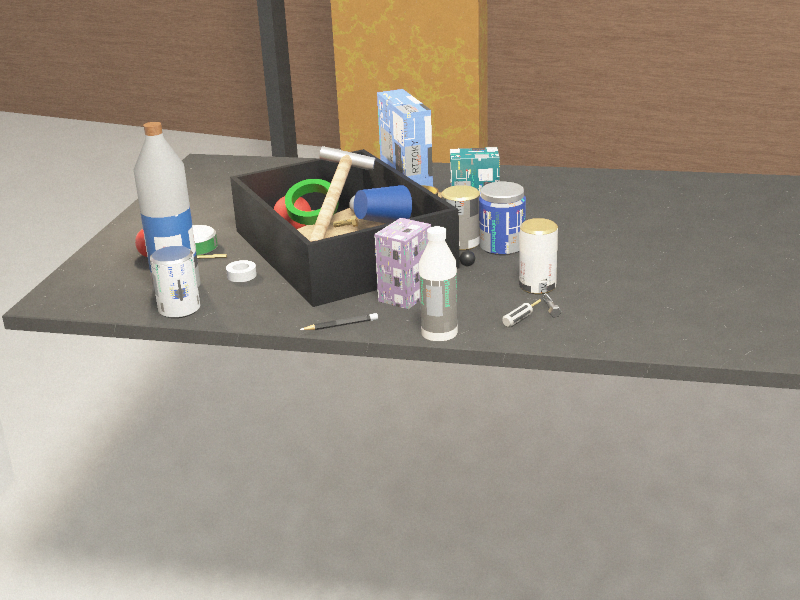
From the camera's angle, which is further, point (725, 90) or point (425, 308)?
point (725, 90)

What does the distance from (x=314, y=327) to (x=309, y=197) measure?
0.512m

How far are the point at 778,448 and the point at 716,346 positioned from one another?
4.591 feet

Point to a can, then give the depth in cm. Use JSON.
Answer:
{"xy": [175, 281], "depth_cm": 182.7}

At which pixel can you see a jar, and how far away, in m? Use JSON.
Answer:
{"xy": [501, 217], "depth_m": 1.999}

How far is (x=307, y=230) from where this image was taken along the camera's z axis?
6.693ft

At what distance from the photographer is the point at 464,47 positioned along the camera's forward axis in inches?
149.30

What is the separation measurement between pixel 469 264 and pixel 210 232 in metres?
0.525

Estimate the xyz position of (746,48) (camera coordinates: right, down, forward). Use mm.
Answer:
(1419, -1030, 4351)

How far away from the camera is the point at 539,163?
4.950 m

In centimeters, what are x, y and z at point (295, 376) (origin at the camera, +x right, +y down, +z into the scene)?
(-33.4, 24.5, 339.6)

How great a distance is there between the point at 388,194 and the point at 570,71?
293.4 centimetres

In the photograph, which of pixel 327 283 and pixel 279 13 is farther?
pixel 279 13

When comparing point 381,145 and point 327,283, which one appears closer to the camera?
point 327,283

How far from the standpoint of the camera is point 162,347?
11.814ft

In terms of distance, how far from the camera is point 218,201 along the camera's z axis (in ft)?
7.722

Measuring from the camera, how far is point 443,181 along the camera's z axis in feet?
7.899

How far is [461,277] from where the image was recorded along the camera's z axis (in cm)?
196.2

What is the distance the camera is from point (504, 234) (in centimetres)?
201.5
